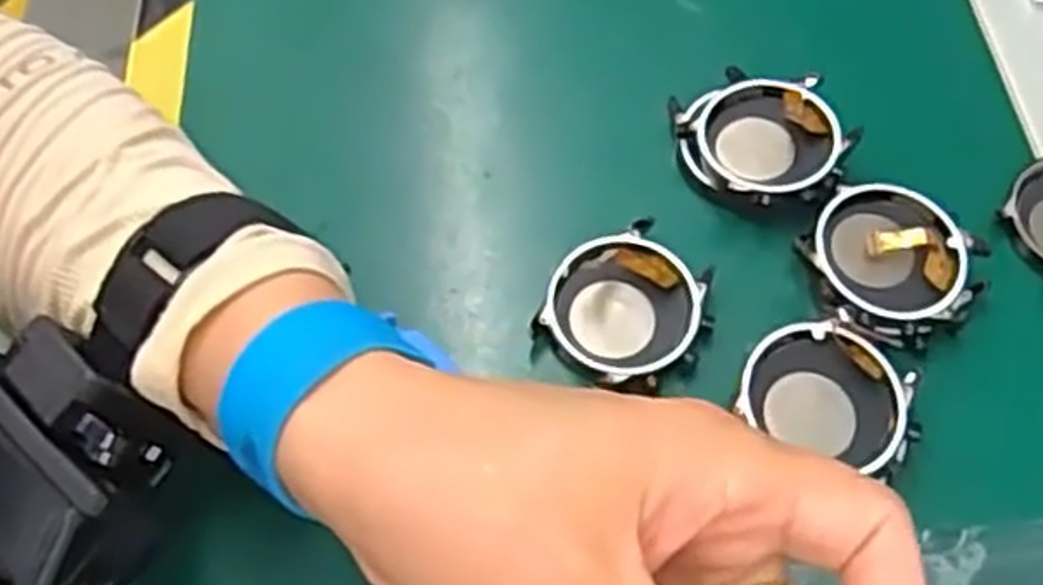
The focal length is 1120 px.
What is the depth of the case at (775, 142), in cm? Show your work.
Edges: (673, 137), (857, 137)
True size ≈ 5.9 cm
Size in pixels = 857 − 673 = 184 px
Distance = focal length × true size ÷ size in pixels = 1120 × 5.9 ÷ 184 = 35.9 cm
